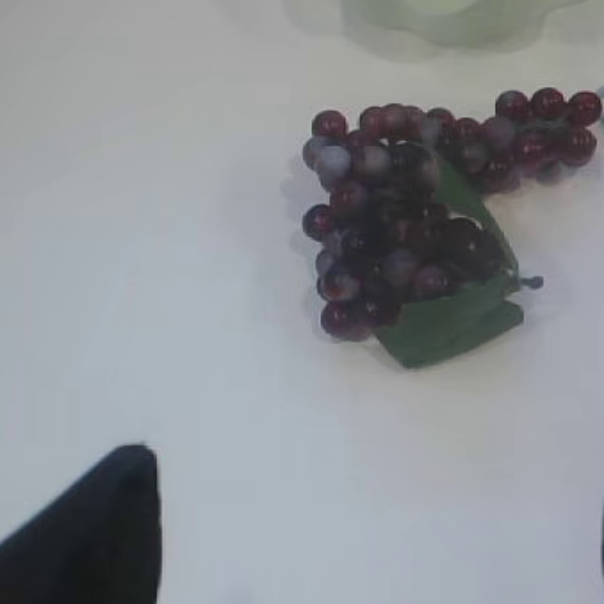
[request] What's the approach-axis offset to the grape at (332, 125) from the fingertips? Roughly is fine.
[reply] Roughly 35 cm
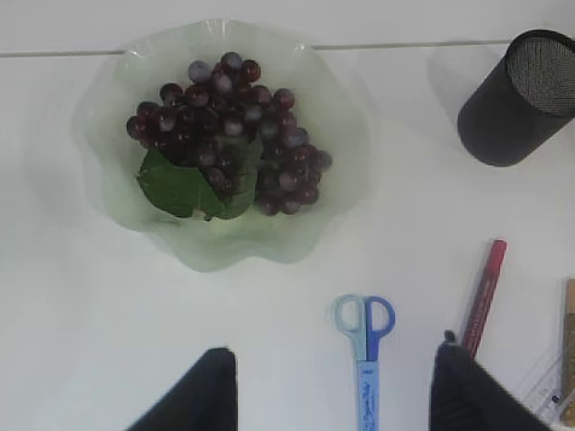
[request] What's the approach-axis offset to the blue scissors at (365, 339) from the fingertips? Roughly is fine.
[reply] Roughly 33 cm
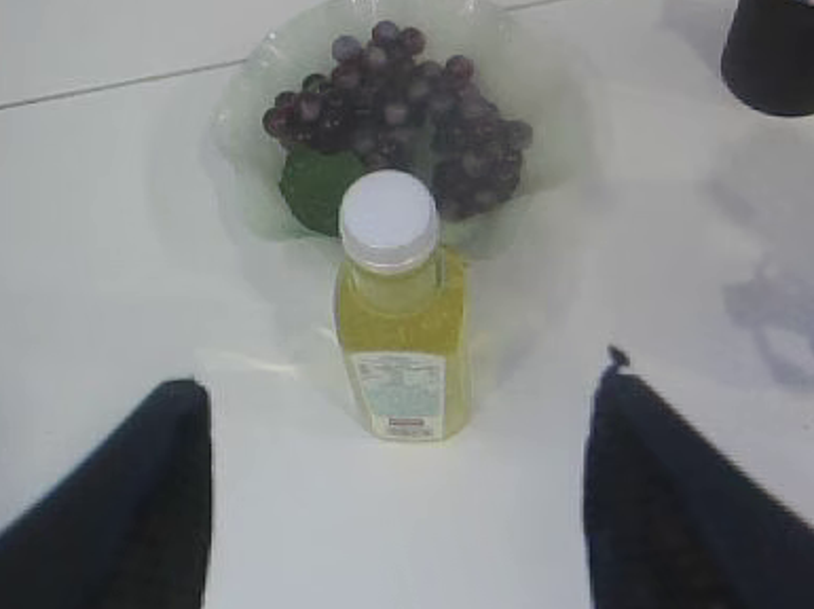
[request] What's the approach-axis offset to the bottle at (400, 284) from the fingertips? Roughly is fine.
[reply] Roughly 29 cm
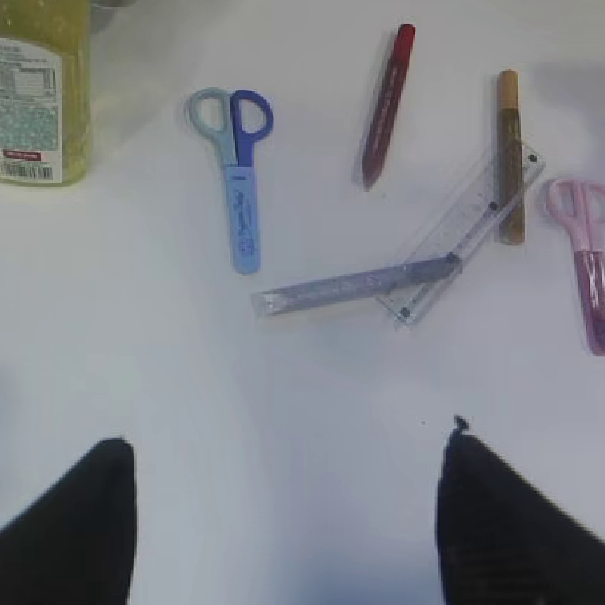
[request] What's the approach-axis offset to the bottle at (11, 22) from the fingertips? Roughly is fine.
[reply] Roughly 21 cm
